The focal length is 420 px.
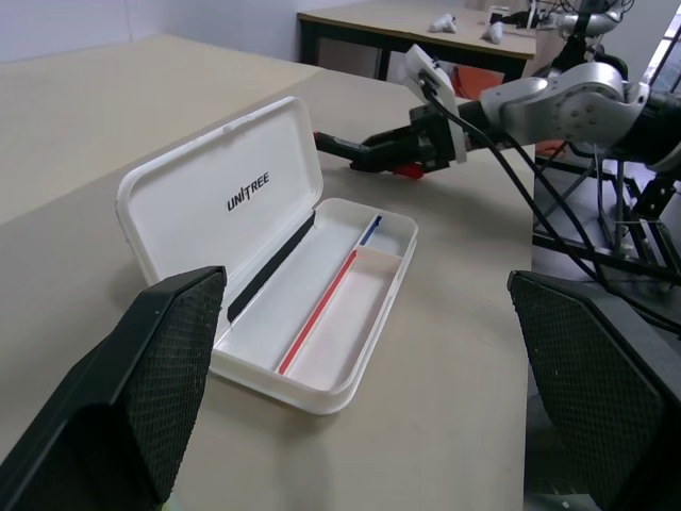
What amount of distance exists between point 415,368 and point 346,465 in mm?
72

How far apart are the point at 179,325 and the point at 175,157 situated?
0.155m

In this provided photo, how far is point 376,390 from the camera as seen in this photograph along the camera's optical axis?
0.231m

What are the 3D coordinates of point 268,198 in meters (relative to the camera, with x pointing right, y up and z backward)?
(-0.051, 0.041, -0.297)

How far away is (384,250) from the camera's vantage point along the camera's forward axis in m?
0.331

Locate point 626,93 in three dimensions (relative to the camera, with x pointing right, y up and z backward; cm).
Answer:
(23.7, 13.6, -34.4)

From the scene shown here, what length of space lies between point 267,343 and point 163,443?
18.1 centimetres

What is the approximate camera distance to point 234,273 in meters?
0.265

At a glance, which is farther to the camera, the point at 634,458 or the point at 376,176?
the point at 376,176

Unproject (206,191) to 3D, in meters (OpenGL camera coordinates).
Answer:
(-0.075, 0.037, -0.235)

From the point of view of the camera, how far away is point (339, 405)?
212 mm

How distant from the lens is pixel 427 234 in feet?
1.195

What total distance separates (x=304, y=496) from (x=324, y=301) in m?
0.119

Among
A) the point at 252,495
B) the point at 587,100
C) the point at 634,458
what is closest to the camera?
the point at 634,458

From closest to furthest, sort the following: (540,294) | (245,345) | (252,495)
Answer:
(540,294)
(252,495)
(245,345)

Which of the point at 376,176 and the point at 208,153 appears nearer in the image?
the point at 208,153

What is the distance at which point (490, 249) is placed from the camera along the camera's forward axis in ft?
1.172

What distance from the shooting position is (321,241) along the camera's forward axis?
334 millimetres

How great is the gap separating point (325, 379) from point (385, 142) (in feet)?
0.886

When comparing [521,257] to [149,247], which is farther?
[521,257]

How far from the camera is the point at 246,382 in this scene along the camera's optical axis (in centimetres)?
21.6

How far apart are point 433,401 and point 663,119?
0.310 meters

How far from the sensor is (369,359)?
0.248 metres
